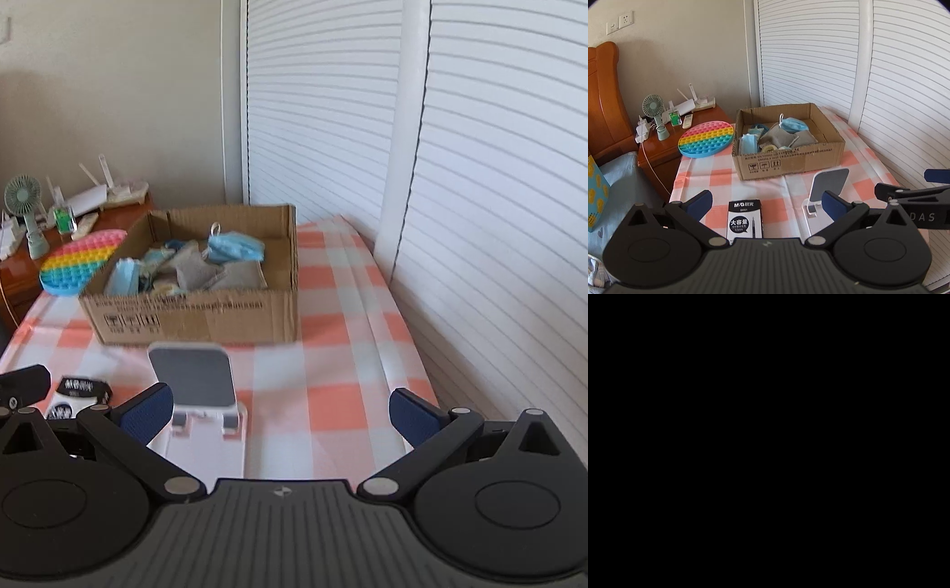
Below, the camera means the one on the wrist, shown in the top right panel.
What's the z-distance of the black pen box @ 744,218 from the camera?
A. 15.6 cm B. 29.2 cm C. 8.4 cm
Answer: B
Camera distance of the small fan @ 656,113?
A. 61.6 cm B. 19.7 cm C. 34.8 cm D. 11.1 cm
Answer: A
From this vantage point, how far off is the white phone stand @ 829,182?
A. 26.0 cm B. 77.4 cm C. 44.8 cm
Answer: A
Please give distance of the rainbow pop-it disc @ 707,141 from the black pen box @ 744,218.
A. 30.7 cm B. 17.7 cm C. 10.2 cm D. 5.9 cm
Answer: A
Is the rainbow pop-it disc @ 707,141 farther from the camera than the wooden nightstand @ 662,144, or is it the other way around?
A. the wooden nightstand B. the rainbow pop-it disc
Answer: A
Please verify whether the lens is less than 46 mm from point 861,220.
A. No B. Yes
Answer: A
